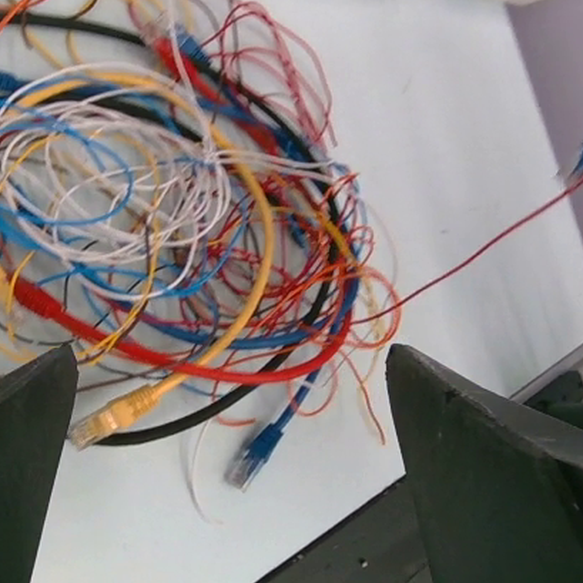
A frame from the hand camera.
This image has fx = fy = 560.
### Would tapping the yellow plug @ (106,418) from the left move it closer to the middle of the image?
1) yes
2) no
1)

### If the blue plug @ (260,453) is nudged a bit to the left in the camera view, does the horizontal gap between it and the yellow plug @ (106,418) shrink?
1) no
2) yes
2)

